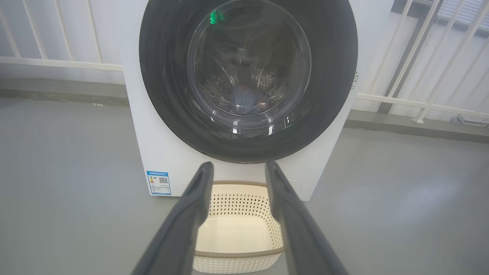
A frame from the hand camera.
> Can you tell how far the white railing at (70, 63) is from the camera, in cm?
101.1 centimetres
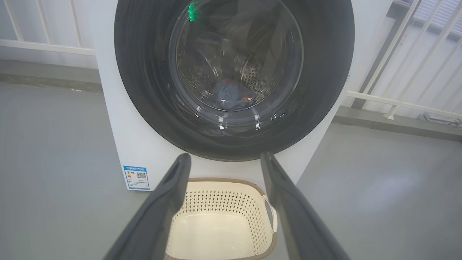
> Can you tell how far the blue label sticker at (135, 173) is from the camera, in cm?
52.2 centimetres
